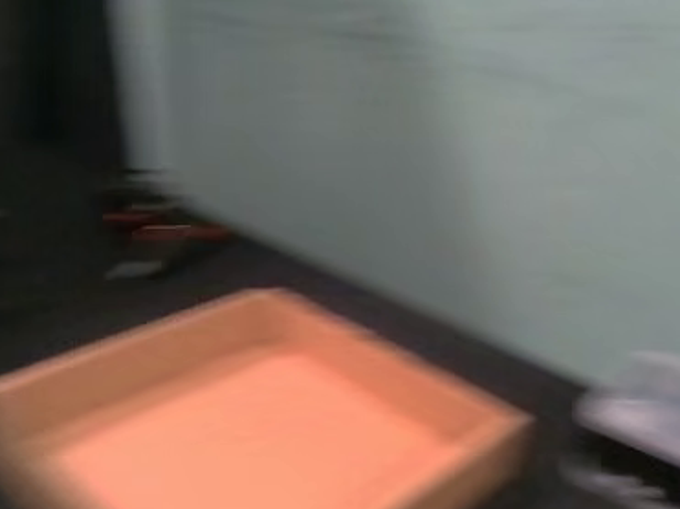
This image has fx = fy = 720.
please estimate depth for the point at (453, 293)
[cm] 88.3 centimeters
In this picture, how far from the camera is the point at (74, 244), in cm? 62.7 centimeters
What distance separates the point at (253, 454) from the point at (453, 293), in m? 0.528 meters
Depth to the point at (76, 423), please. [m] 0.400 meters
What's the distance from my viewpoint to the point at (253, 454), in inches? 15.5 inches
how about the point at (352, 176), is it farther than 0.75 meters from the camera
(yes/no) Yes
